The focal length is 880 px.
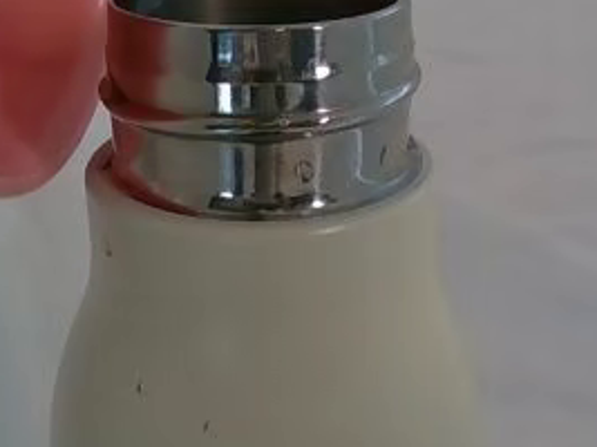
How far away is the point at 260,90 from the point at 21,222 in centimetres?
21.6

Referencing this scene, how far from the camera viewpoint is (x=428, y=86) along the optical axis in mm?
455

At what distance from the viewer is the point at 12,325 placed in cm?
29.4

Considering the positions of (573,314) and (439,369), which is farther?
(573,314)

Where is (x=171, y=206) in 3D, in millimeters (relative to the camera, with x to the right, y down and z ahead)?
(-16, -2, 109)

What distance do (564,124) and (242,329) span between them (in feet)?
1.20

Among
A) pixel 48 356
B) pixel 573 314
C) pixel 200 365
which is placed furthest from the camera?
pixel 573 314

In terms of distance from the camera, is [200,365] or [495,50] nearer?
[200,365]

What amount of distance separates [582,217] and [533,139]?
0.148 feet

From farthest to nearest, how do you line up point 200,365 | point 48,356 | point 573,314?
point 573,314 → point 48,356 → point 200,365

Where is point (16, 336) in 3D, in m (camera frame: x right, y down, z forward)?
(-0.098, 0.039, 0.299)

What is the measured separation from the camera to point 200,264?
108 mm

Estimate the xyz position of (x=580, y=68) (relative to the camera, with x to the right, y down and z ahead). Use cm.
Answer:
(13.6, -7.5, 44.2)

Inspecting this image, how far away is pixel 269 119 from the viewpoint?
0.338ft

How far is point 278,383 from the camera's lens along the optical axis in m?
0.11

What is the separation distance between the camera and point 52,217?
1.064ft

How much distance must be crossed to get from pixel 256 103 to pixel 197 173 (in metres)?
0.01

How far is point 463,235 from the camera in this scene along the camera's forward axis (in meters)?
0.45

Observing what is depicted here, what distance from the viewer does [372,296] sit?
0.11 meters

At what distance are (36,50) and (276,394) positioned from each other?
2.58 inches

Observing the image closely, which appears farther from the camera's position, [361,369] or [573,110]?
[573,110]

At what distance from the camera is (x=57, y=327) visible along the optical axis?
13.22 inches
